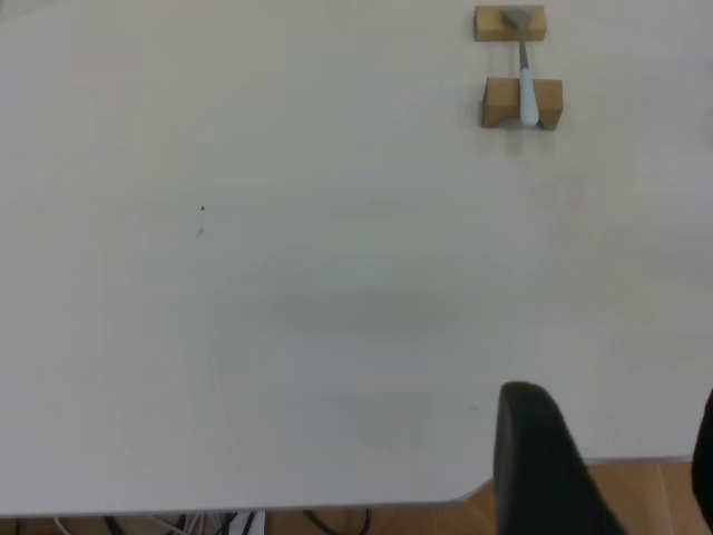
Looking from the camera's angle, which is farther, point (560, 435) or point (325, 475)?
point (325, 475)

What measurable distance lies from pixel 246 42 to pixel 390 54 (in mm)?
134

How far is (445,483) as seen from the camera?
461 mm

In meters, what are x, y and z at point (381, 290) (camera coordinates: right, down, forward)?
(0.013, 0.011, 0.523)

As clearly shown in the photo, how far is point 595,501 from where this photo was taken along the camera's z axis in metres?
0.09

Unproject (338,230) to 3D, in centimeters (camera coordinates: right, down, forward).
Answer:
(-2.1, -3.7, 54.7)

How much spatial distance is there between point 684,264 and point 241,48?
0.42m

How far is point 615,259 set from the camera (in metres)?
0.53

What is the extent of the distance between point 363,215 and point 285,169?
0.262ft

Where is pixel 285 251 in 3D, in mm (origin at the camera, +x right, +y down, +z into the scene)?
(-62, -19, 541)

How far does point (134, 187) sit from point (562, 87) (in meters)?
0.36

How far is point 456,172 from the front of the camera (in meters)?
0.56

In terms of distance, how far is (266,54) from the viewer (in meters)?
0.63

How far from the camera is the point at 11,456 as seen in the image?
48.1cm

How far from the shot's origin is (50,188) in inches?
22.64

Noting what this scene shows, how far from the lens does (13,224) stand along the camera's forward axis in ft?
1.84

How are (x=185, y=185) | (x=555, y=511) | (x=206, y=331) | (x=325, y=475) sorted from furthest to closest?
(x=185, y=185) > (x=206, y=331) > (x=325, y=475) > (x=555, y=511)

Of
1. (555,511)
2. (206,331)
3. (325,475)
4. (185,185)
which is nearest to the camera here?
(555,511)

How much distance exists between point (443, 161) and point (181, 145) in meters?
0.23

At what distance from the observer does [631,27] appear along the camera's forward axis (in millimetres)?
624

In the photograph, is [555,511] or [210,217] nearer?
[555,511]

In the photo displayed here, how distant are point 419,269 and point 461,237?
0.142 feet

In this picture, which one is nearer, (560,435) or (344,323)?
(560,435)
